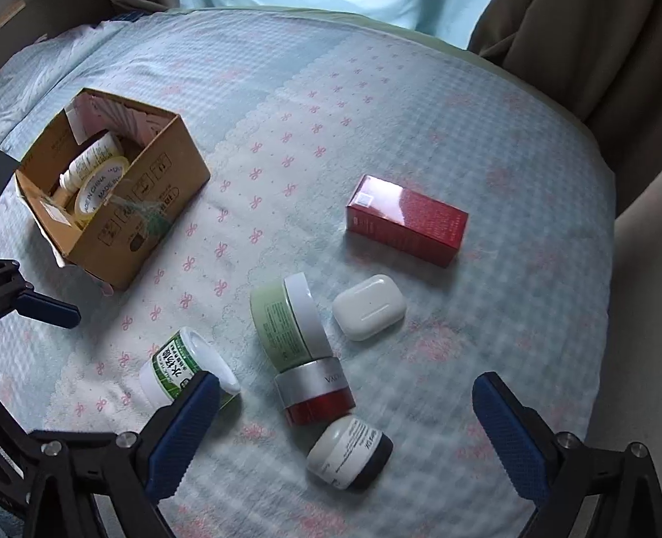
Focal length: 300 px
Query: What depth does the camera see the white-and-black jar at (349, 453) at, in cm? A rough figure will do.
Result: Roughly 17 centimetres
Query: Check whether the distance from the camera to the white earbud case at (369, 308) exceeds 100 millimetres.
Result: Yes
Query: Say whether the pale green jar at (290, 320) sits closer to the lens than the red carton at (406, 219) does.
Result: Yes
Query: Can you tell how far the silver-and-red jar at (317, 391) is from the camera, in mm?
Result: Roughly 191 millimetres
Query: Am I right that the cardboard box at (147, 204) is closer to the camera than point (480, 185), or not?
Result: Yes
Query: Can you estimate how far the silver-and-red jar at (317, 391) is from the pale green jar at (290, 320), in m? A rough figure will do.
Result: Roughly 0.05 metres
